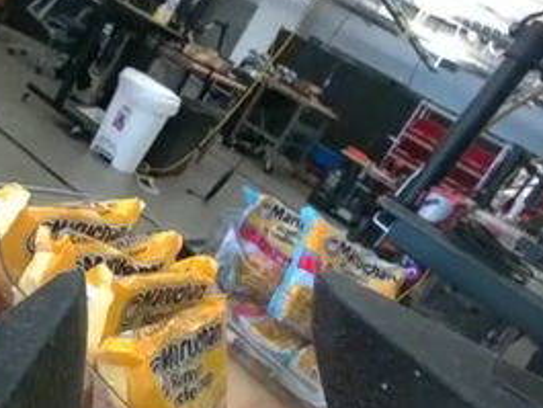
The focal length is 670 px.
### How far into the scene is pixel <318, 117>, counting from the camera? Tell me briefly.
Roughly 535 cm.

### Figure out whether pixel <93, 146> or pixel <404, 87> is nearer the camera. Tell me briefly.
Pixel <93, 146> sits closer.

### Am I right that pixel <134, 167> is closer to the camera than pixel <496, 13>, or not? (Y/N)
Y

